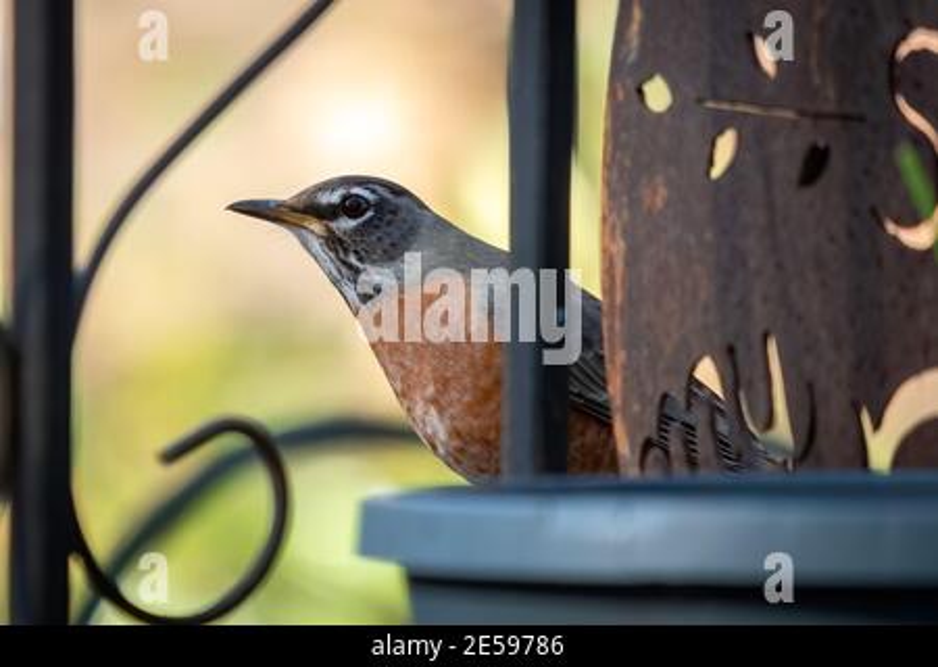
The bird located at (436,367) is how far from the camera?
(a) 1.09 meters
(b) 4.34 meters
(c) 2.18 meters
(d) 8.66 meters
a
